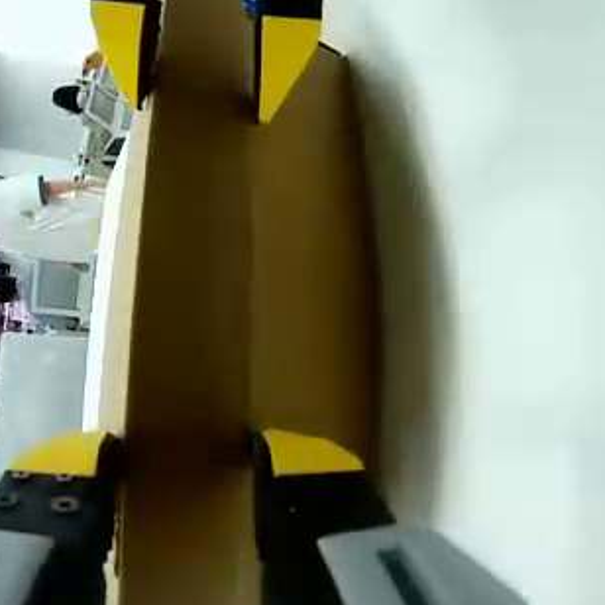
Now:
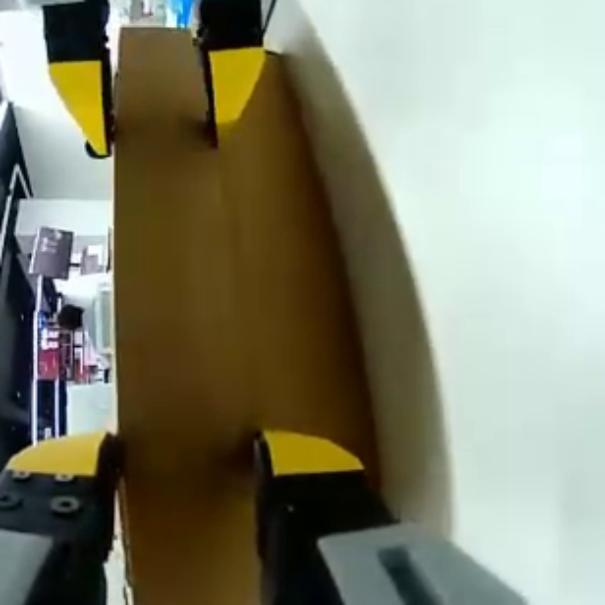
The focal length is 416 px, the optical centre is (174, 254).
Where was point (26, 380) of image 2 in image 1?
out of view
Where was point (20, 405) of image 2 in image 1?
out of view
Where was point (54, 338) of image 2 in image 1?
out of view
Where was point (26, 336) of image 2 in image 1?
out of view
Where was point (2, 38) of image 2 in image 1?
out of view
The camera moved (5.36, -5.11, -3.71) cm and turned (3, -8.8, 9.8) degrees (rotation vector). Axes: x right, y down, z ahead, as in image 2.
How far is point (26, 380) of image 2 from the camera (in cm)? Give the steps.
Same point in image 1: out of view, so can't triangulate
Estimated depth ≈ 525.7 cm
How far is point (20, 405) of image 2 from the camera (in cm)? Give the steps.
Same point in image 1: out of view, so can't triangulate
Estimated depth ≈ 515.8 cm
